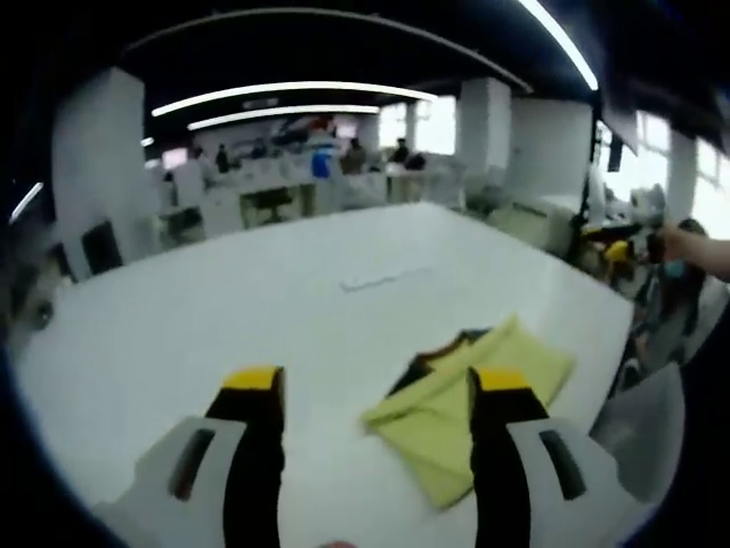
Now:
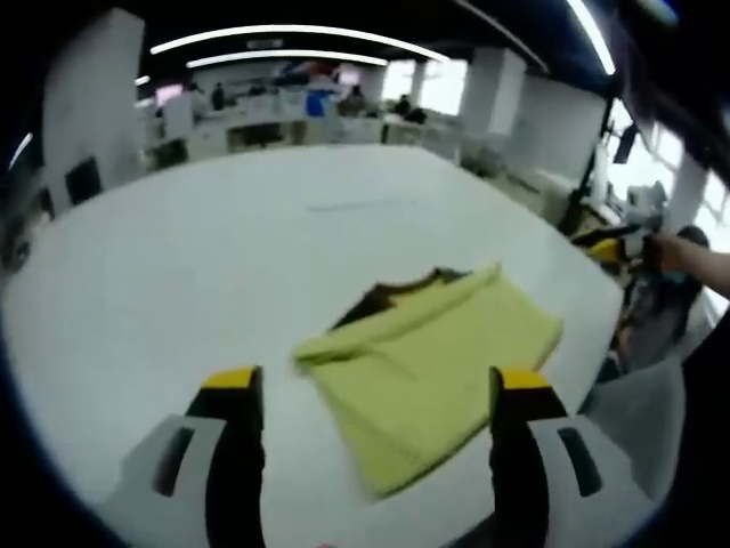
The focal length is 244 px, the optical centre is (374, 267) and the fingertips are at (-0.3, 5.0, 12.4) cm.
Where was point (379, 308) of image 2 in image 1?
[422, 374]
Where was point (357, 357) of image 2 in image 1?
[411, 414]
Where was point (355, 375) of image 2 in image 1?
[412, 428]
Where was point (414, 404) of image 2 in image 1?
[459, 442]
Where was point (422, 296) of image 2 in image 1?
[454, 357]
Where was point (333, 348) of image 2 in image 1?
[392, 411]
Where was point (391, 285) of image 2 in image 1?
[428, 353]
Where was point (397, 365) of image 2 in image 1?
[443, 416]
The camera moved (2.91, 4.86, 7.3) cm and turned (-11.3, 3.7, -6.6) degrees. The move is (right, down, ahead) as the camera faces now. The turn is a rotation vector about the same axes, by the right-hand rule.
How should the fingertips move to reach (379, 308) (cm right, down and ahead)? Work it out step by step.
In image 1: (422, 374)
Lens distortion: too large to triangulate
Depth ≈ 30.2 cm
Right of the camera = (x - centre x) × depth / focal length = (379 - 374) × 30.2 / 244 = 0.6 cm
Down from the camera = (y - centre y) × depth / focal length = (308 - 267) × 30.2 / 244 = 5.1 cm
Offset = (right, down, depth) - fingertips = (0.6, 5.1, 30.2) - (-0.3, 5.0, 12.4) = (0.9, 0.1, 17.8) cm
Between the fingers? no
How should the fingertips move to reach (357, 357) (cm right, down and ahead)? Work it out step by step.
In image 1: (411, 414)
Lens distortion: too large to triangulate
Depth ≈ 24.8 cm
Right of the camera ≈ -1.8 cm
Down from the camera ≈ 9.6 cm
Offset = (right, down, depth) - fingertips = (-1.8, 9.6, 24.8) - (-0.3, 5.0, 12.4) = (-1.5, 4.6, 12.4) cm
Between the fingers? no
